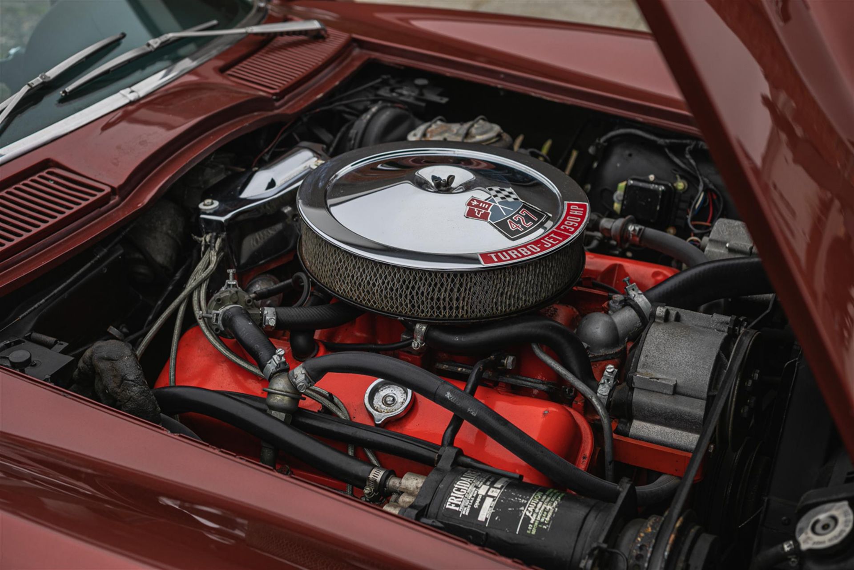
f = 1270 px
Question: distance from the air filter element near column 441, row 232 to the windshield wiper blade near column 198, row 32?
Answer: Close to 69.0cm.

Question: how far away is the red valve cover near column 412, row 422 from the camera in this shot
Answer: The red valve cover near column 412, row 422 sits about 153.1cm away.

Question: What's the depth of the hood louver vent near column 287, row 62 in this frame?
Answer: The hood louver vent near column 287, row 62 sits about 205.3cm away.

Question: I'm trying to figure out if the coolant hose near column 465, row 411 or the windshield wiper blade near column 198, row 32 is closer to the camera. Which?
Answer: The coolant hose is closer.

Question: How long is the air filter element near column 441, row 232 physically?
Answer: 34.1cm or so.

